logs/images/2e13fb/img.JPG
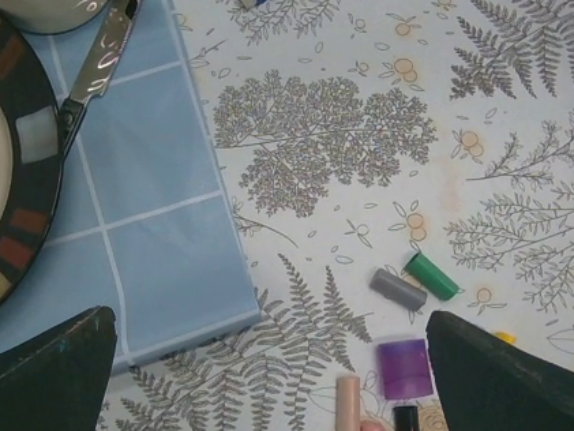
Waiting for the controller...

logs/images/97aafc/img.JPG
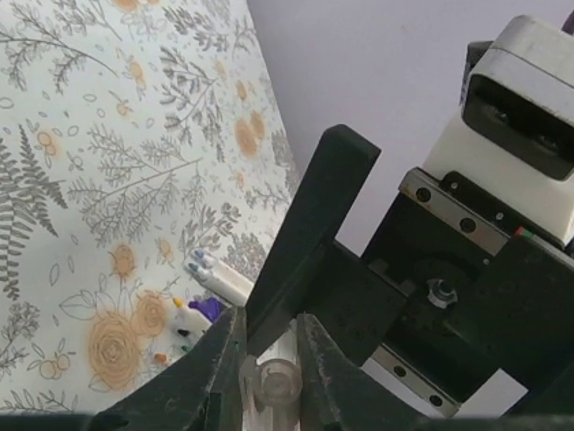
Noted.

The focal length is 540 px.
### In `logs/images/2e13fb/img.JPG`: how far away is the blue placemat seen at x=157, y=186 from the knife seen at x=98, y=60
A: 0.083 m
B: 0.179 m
A: 0.083 m

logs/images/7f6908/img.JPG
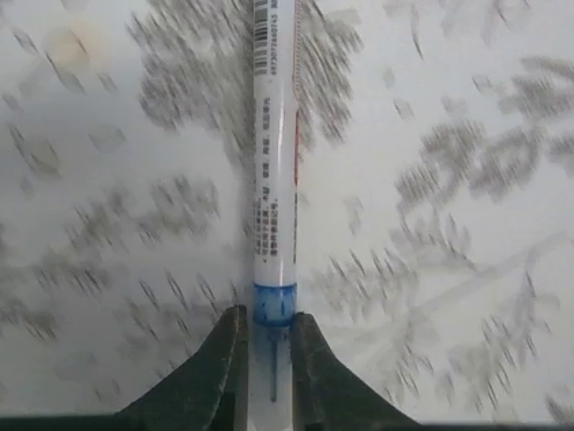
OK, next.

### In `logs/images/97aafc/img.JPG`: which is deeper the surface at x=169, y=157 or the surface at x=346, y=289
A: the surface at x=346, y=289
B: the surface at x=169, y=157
B: the surface at x=169, y=157

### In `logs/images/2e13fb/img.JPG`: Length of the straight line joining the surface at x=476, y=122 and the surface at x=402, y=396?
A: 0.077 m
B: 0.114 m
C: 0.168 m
C: 0.168 m

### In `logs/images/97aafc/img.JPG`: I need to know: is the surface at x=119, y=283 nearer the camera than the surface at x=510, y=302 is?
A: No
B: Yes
A: No

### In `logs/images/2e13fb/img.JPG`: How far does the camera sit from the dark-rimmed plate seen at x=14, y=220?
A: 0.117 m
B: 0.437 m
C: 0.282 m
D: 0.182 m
C: 0.282 m

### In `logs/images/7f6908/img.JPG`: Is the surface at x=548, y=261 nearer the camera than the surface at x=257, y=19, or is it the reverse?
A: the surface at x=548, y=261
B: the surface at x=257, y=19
B: the surface at x=257, y=19

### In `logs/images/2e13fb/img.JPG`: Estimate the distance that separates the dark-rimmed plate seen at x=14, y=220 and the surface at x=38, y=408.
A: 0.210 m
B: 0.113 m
A: 0.210 m

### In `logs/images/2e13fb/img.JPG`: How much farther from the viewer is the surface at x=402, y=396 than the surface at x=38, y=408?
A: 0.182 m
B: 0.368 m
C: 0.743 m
A: 0.182 m

